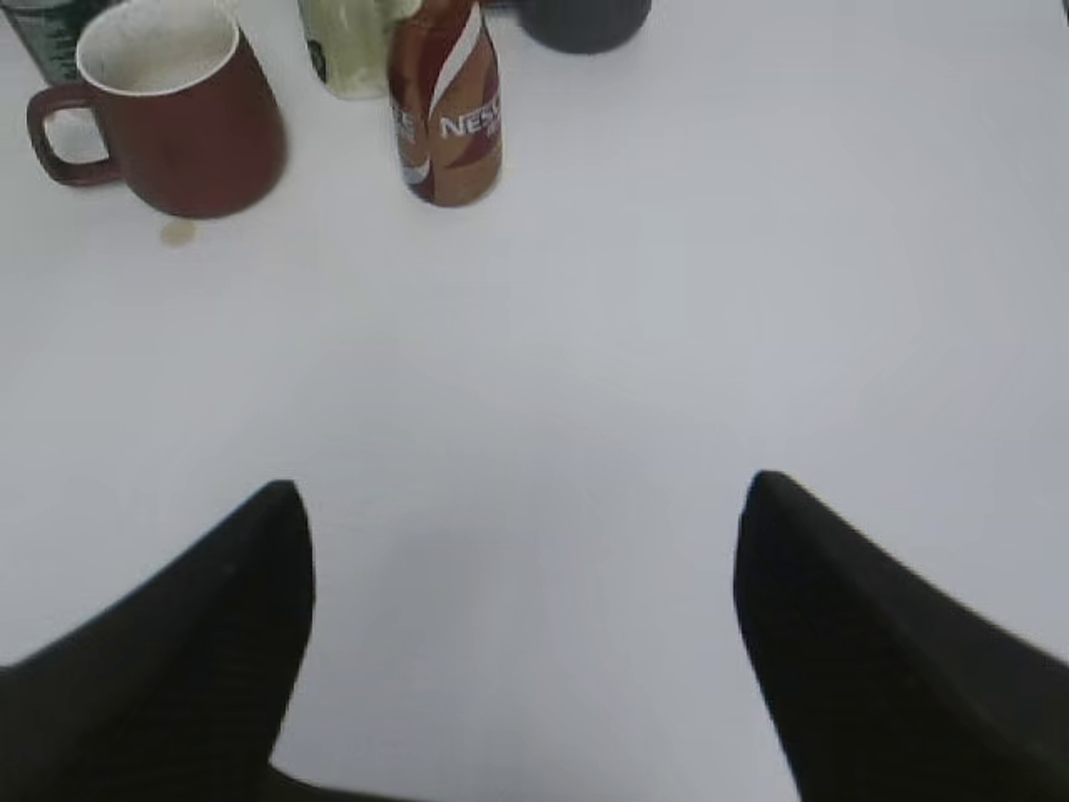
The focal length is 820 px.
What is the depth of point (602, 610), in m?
0.341
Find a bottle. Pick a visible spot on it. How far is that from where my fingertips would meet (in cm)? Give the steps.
Where the fingertips would meet: pixel (530, 542), depth: about 12.1 cm
Bottle: pixel (443, 57), depth: about 37.4 cm
Forward = object depth - fingertip depth = 37.4 - 12.1 = 25.3 cm
Right of the fingertips: about -4.2 cm
Down from the fingertips: about -16.8 cm
Straight-line distance = sqrt(forward^2 + right^2 + down^2) = sqrt(25.3^2 + (-4.2)^2 + (-16.8)^2) = 30.7 cm
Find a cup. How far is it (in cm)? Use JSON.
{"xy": [176, 91], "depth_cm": 37.7}
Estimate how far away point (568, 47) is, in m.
0.516
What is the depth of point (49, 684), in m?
0.071
